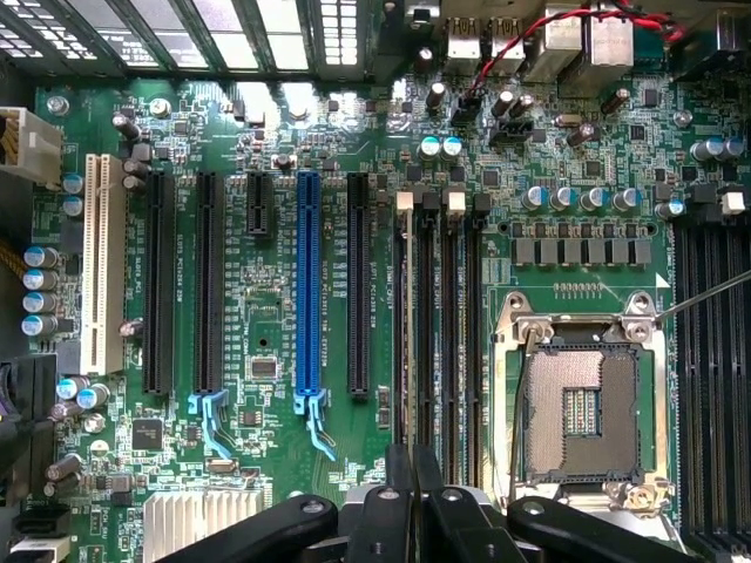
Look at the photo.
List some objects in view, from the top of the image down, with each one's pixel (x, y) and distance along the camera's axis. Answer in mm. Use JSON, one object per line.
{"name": "green computer motherboard", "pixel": [430, 226], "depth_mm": 194}
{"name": "silver metal heatsink", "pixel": [173, 521], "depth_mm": 182}

